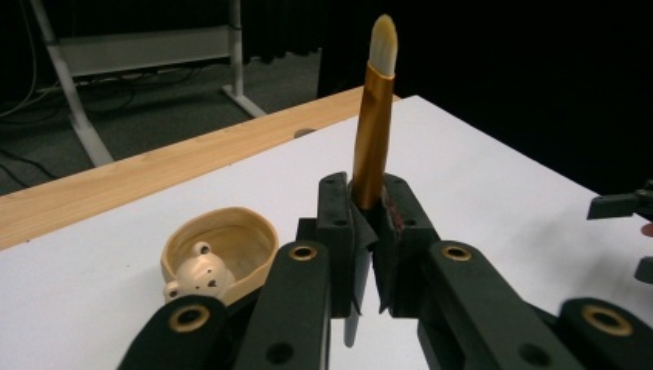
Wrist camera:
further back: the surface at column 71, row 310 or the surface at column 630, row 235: the surface at column 630, row 235
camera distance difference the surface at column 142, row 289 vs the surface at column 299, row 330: 22.6 cm
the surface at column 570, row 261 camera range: 37.0 cm
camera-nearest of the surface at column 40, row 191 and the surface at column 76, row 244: the surface at column 76, row 244
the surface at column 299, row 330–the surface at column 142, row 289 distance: 27.9 cm
